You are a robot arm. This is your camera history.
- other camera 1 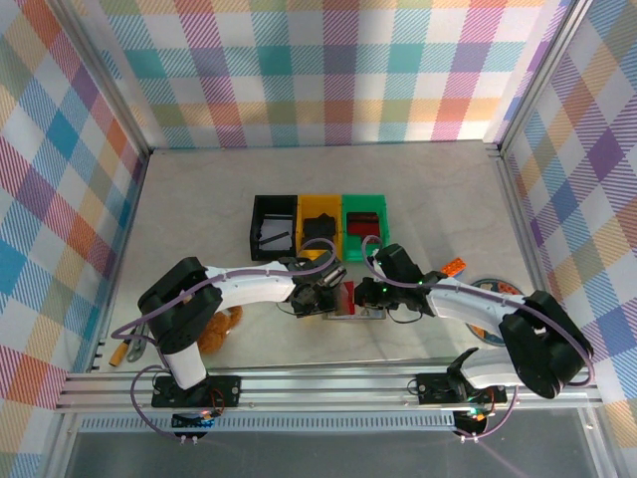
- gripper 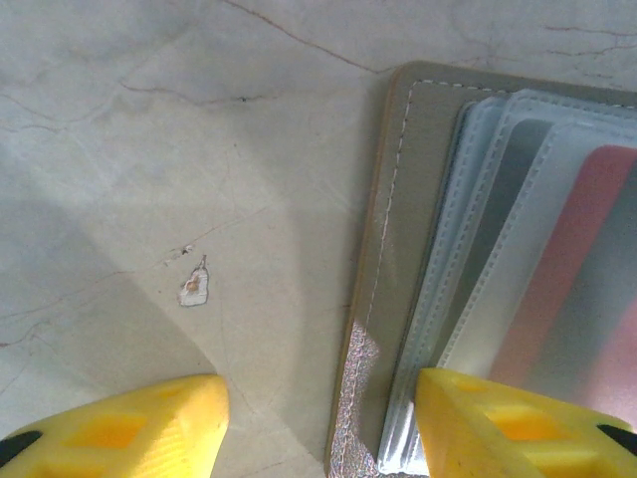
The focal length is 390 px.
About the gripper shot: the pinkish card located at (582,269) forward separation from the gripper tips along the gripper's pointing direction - 0.7 cm
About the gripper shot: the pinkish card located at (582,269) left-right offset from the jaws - Right 6.0 cm
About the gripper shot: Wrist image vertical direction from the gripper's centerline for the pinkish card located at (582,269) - Up
